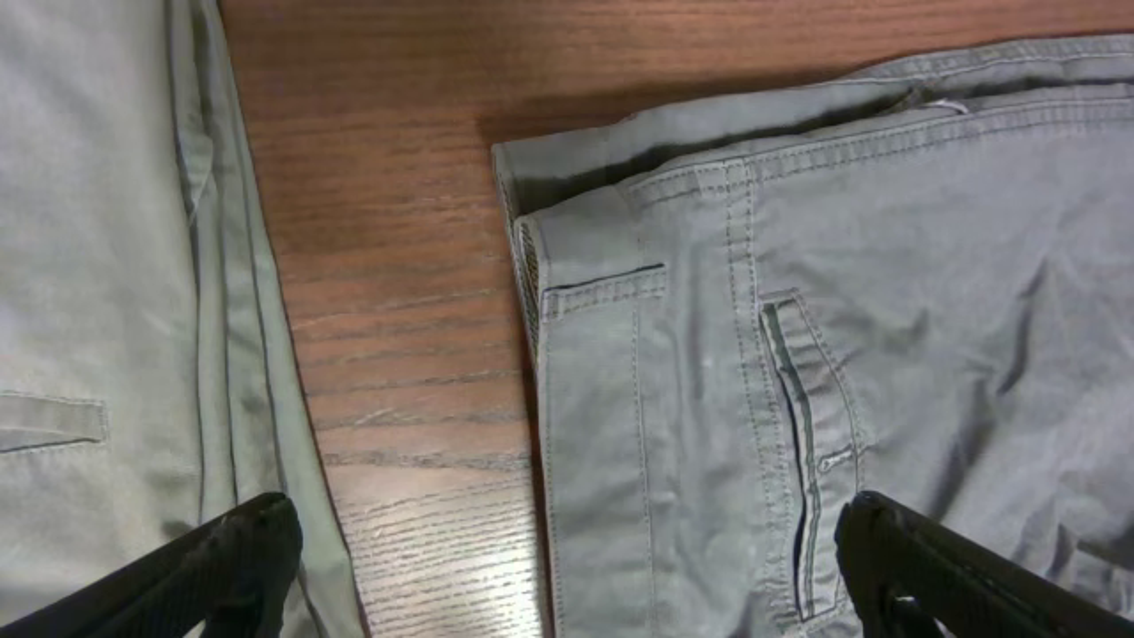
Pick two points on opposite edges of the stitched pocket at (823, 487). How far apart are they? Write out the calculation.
Actual size ≈ 12.6 cm
Opposite edges: (799, 295), (838, 601)
Size in the image = sqrt((838 - 799)^2 + (601 - 295)^2) = 308 px
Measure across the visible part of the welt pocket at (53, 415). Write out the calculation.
Actual size ≈ 1.5 cm
Opposite edges: (53, 397), (53, 447)
Size in the image = 447 - 397 = 50 px
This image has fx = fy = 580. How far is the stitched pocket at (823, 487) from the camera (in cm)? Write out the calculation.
Depth = focal length * actual size / size in the image = 580 * 12.6 / 308 = 23.7 cm
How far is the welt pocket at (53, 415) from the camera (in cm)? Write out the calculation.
Depth = focal length * actual size / size in the image = 580 * 1.5 / 50 = 17.4 cm
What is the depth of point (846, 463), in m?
0.228
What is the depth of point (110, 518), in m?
0.176
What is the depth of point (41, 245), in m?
0.162
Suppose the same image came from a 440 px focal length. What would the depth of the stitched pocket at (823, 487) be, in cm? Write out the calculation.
Depth = focal length * actual size / size in the image = 440 * 12.6 / 308 = 18.0 cm
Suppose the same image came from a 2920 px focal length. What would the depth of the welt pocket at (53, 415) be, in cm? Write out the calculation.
Depth = focal length * actual size / size in the image = 2920 * 1.5 / 50 = 87.6 cm
